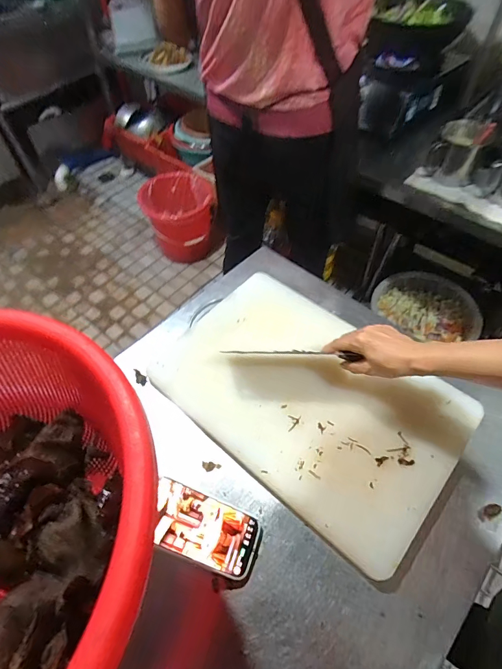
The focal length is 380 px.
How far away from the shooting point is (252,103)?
0.780m

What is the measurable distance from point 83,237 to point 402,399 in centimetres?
185.6

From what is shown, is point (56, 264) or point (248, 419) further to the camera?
point (56, 264)

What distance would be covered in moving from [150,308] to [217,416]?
4.056 feet

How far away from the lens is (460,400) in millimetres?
578

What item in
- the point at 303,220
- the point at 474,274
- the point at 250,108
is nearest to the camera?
the point at 250,108

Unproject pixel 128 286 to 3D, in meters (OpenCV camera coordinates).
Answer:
(-0.584, -0.230, 1.813)

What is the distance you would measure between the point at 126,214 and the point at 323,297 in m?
1.680

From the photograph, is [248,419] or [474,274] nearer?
[248,419]

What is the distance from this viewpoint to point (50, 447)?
1.319 feet

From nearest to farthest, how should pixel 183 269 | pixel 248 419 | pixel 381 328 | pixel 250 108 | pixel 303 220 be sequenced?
pixel 381 328
pixel 248 419
pixel 250 108
pixel 303 220
pixel 183 269

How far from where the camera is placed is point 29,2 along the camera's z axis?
1.734m

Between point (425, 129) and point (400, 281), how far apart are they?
0.516 m

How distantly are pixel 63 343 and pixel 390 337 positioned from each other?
1.273ft

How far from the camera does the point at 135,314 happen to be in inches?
67.14

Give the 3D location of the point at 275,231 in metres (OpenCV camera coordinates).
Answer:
(0.105, -0.447, 1.646)

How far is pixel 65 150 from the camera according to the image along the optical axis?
2.175m

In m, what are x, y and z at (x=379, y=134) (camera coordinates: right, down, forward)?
(0.400, -0.622, 1.186)

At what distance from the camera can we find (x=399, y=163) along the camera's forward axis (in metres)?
1.289

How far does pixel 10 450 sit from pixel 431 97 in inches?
51.90

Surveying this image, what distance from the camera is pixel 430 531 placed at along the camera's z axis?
49.5 centimetres

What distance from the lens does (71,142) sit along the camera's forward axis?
7.142 ft
